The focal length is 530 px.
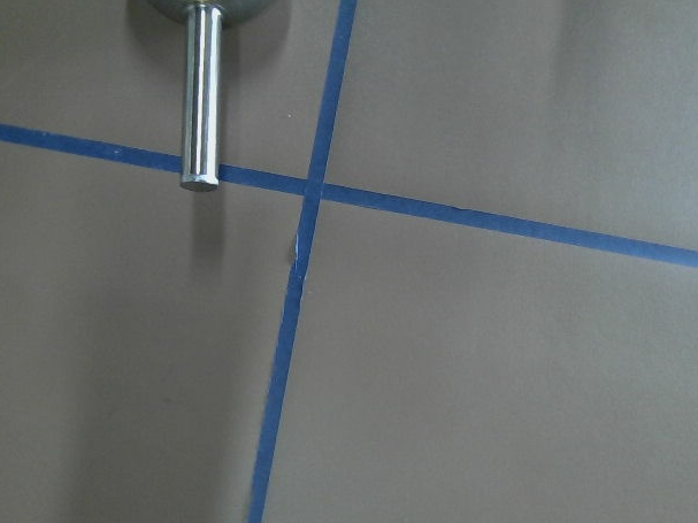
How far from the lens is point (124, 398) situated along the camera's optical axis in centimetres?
30.9

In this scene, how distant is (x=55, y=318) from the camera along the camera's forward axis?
1.009 feet

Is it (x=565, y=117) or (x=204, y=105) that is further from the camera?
(x=565, y=117)

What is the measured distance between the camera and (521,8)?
331 millimetres

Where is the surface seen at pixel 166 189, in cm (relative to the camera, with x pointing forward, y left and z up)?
(31.4, 10.8, 4.3)

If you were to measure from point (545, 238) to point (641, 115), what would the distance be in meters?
0.10

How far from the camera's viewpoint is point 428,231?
12.73 inches

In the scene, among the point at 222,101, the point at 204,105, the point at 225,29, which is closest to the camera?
the point at 204,105

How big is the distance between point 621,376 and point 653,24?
0.729 ft

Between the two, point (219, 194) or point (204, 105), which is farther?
point (219, 194)

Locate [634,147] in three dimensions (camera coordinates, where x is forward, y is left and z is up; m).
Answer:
(0.334, -0.178, 0.071)

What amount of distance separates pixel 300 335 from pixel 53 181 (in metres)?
0.17

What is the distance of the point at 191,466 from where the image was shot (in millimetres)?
310

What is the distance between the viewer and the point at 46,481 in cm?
30.5

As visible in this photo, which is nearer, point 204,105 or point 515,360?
point 204,105

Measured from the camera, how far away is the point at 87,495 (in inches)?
12.04

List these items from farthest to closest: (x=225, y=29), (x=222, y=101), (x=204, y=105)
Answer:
(x=222, y=101)
(x=225, y=29)
(x=204, y=105)

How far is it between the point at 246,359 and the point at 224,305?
0.04 meters

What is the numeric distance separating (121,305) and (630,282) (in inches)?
12.16

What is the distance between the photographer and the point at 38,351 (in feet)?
1.00

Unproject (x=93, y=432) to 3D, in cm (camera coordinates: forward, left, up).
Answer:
(30.7, 14.8, -10.0)

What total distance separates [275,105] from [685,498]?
34.9 centimetres

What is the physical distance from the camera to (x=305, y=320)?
317mm
